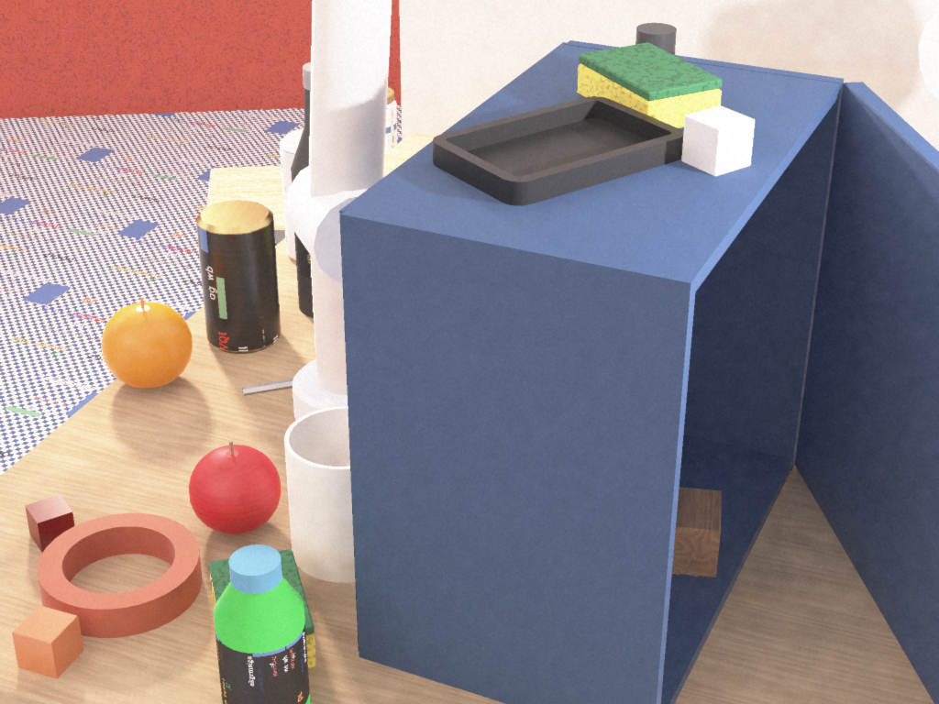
**I'm curious how wide the can seen at column 239, row 276 is.**
0.064 metres

**Let me check the distance from the can seen at column 239, row 276 to the block seen at column 697, row 533.**
0.480 metres

**how big is the can seen at column 239, row 276 lengthwise**
0.133 metres

**Which lies at a shorter distance from the camera: the tray seen at column 557, row 149 or the can seen at column 239, row 276?**
The tray

**How far do you reckon the sponge seen at column 648, row 82 is from the tray seen at column 557, row 149?**
0.082 metres

